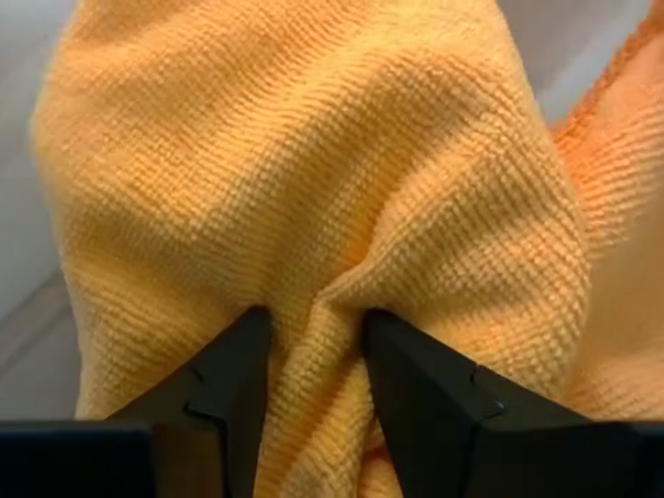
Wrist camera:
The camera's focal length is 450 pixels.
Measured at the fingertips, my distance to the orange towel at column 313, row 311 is 0.9 centimetres.
